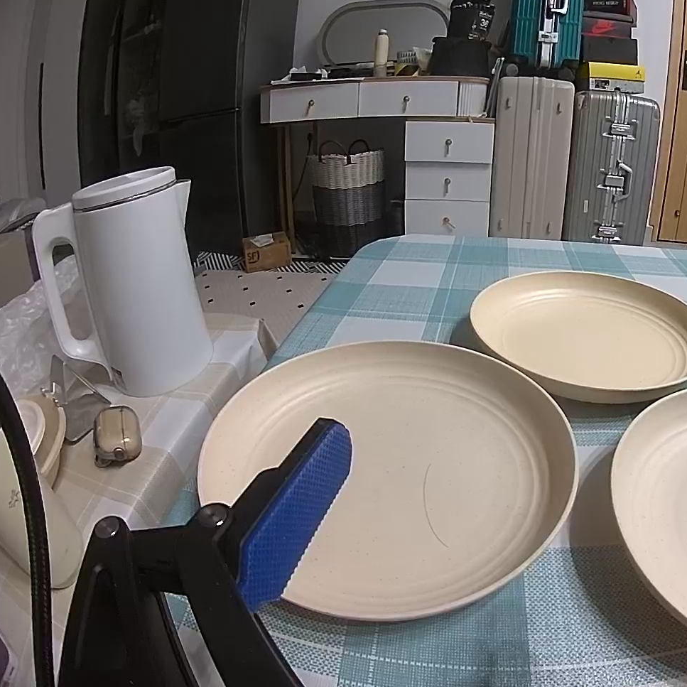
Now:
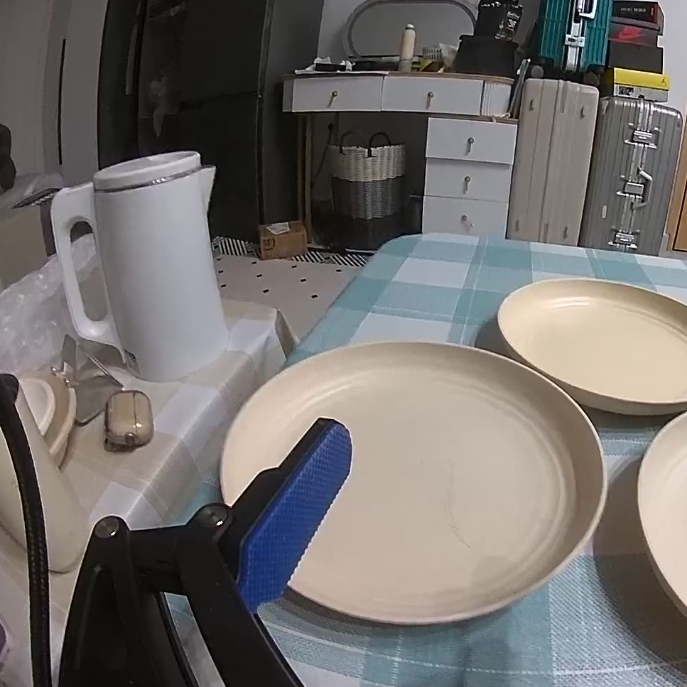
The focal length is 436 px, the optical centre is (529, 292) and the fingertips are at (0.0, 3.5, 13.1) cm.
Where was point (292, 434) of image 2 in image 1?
[274, 437]
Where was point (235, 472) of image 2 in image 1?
[214, 480]
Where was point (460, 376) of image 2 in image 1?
[433, 374]
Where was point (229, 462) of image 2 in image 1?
[205, 471]
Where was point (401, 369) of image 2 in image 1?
[376, 370]
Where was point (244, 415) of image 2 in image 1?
[219, 423]
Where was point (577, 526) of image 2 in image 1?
[550, 518]
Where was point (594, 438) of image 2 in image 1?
[567, 429]
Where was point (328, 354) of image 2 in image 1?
[303, 358]
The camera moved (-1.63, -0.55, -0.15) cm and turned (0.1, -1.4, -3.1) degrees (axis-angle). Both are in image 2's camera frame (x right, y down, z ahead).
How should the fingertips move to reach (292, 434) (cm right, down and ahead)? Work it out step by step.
In image 1: (274, 437)
Lens distortion: too large to triangulate
Estimated depth ≈ 25.3 cm
Right of the camera ≈ -16.1 cm
Down from the camera ≈ 9.7 cm
From the fingertips = (right, down, depth) − fingertips = (-16.1, 9.7, 25.3) − (0.0, 3.5, 13.1) = (-16.1, 6.2, 12.2) cm
Between the fingers? no
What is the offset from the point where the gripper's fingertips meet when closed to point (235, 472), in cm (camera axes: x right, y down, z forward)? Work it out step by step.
In image 1: (214, 480)
Lens distortion: too large to triangulate
Estimated depth ≈ 19.1 cm
Right of the camera ≈ -16.8 cm
Down from the camera ≈ 10.3 cm
From the fingertips = (right, down, depth) − fingertips = (-16.8, 10.3, 19.1) − (0.0, 3.5, 13.1) = (-16.8, 6.8, 6.0) cm
Between the fingers? no
